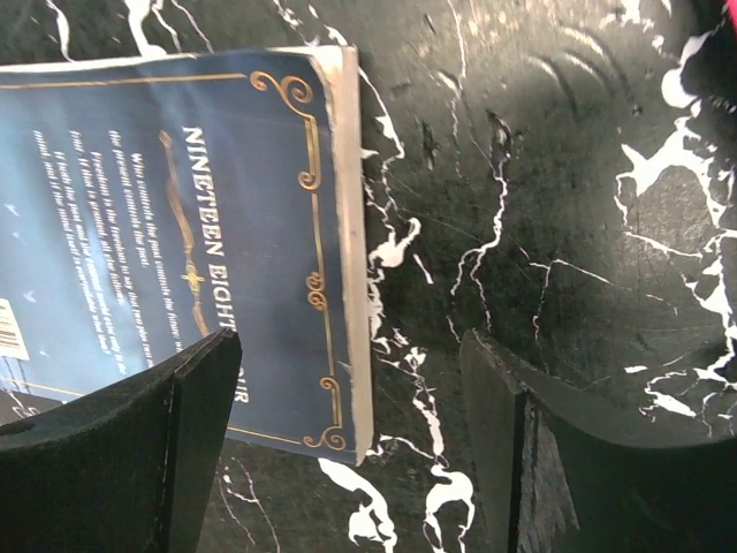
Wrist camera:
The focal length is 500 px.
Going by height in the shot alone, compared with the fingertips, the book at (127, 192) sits higher.
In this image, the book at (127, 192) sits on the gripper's left.
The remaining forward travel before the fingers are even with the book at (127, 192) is 2.0 inches.
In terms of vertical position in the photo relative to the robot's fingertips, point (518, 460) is further down.
